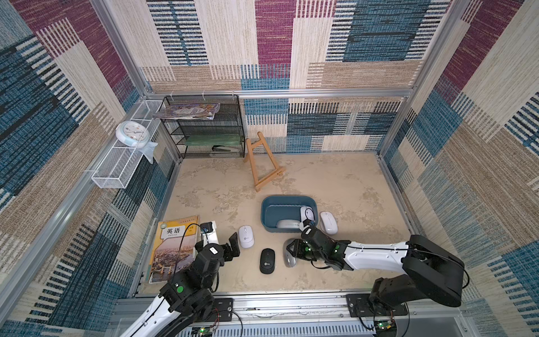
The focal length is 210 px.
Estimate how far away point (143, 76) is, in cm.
89.1
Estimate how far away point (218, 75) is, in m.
0.900
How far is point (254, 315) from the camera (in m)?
0.738
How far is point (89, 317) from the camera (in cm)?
65.5
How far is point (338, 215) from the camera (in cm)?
98.2
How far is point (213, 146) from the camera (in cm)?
112.9
